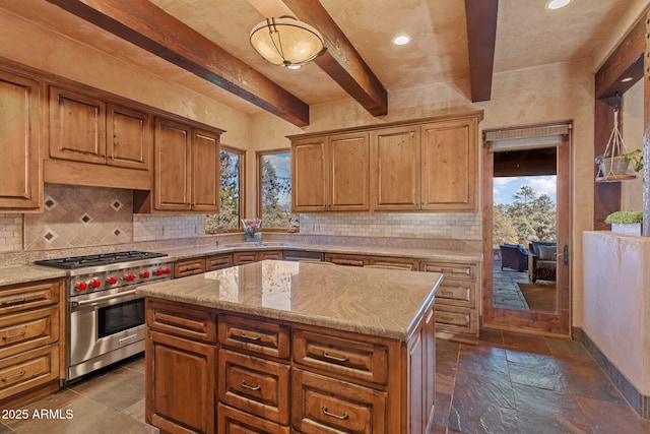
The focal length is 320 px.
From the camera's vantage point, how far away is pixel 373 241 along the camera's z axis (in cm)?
450

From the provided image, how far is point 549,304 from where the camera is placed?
12.0ft

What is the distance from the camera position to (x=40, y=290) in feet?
7.75

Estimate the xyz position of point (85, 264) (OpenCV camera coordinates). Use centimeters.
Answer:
(-198, 40, 264)

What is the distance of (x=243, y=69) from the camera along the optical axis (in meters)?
3.43

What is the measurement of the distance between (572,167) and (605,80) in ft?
2.87

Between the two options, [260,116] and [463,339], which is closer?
[463,339]

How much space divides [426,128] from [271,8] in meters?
2.28

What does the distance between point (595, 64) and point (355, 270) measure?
3.32 m

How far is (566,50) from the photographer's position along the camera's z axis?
320 cm

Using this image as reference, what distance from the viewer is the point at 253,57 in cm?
331

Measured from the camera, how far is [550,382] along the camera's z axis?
8.47ft

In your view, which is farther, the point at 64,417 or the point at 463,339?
the point at 463,339

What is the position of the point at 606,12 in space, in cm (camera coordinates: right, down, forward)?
(230, -167, 260)

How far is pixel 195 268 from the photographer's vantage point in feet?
11.8

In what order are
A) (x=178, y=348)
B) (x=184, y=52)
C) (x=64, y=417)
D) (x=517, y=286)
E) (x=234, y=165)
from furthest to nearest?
(x=234, y=165) → (x=517, y=286) → (x=184, y=52) → (x=64, y=417) → (x=178, y=348)

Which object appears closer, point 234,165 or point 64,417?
point 64,417

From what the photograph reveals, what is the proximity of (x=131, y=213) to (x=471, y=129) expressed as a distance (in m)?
3.96

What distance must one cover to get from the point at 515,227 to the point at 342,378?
132 inches

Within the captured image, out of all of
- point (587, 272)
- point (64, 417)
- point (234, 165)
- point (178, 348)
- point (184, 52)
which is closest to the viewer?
point (178, 348)

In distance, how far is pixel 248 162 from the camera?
5395 mm

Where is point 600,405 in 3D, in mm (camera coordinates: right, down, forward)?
(1966, 1340, 2273)

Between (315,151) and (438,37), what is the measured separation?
6.71ft
